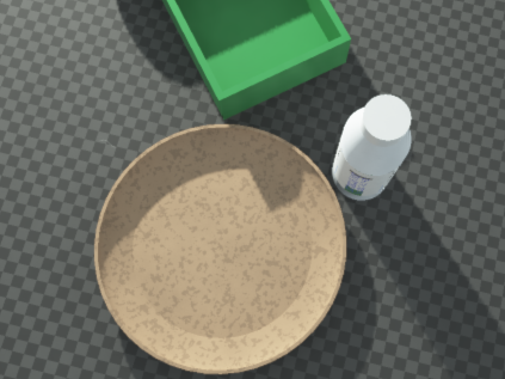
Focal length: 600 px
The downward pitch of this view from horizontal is 76°.
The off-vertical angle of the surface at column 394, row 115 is 90°.
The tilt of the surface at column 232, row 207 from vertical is 90°.
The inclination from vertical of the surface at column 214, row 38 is 90°.
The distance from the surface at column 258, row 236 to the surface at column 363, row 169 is 11.3 centimeters.
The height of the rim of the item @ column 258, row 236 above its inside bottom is 1.5 centimeters.
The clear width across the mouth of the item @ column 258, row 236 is 18.7 centimeters.
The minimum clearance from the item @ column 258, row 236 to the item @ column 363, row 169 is 0.8 centimeters.
